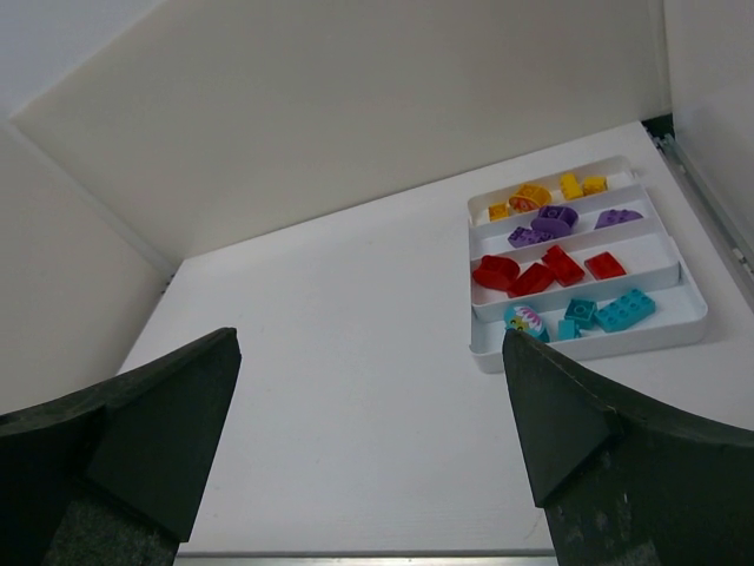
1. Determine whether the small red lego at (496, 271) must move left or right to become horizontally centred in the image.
Left.
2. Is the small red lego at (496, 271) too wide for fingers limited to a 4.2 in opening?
No.
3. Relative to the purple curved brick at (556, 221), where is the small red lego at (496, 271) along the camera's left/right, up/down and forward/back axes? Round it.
4 in to the left; 3 in down; 1 in back.
